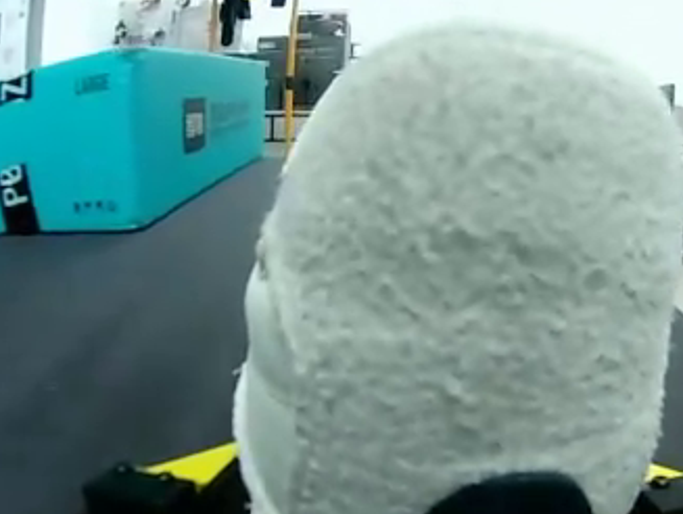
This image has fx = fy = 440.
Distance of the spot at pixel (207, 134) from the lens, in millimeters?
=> 482
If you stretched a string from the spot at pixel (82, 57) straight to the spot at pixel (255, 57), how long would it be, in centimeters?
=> 261.0
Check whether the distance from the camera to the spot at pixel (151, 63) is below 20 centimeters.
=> No.
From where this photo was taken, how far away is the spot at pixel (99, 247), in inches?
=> 12.8
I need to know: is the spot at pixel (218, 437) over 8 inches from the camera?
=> No.
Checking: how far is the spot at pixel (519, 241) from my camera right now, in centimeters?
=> 4.6
